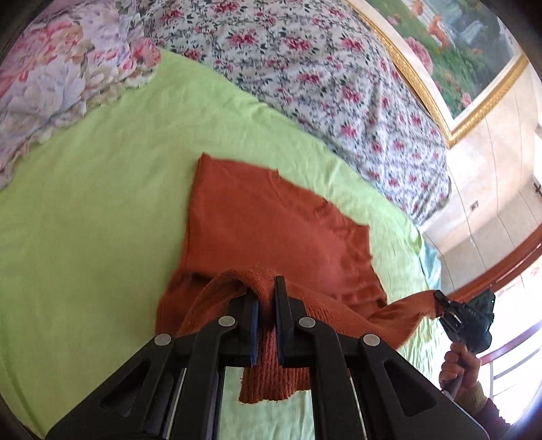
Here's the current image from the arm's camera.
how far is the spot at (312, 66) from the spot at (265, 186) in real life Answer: roughly 30.4 centimeters
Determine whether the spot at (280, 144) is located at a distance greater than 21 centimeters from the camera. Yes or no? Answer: yes
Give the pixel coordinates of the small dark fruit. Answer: This image doesn't seem to have a small dark fruit in it.
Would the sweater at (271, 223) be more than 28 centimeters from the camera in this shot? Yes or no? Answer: yes
